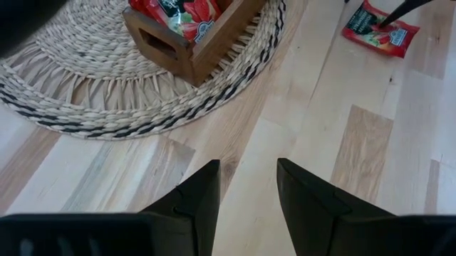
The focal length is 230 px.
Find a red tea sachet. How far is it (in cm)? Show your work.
Pixel: (388, 40)
Edges: (352, 16), (408, 46)
Span in the image = √((408 − 352)² + (46 − 16)²) = 64 px
True span ≈ 7.3 cm
Depth = focal length × true span / span in the image = 230 × 7.3 / 64 = 26.2 cm
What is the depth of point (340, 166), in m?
0.228
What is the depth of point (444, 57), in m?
0.273
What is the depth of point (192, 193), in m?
0.071
